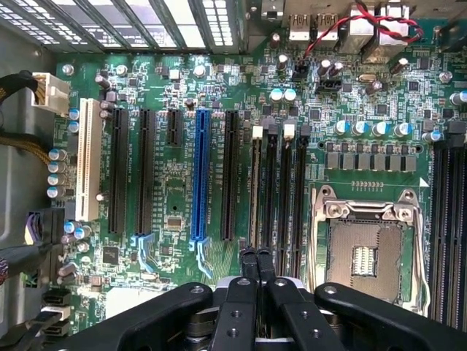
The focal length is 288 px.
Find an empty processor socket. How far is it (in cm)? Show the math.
Position in the image: (365, 256)
Edges: (329, 258), (399, 262)
Apparent span = sqrt((399 - 329)**2 + (262 - 258)**2) = 70 px
Real span ~ 4.7 cm
Distance = focal length * real span / apparent span = 288 * 4.7 / 70 = 19.3 cm
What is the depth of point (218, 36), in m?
0.180
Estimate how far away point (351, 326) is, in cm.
9.6
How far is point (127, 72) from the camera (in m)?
0.211
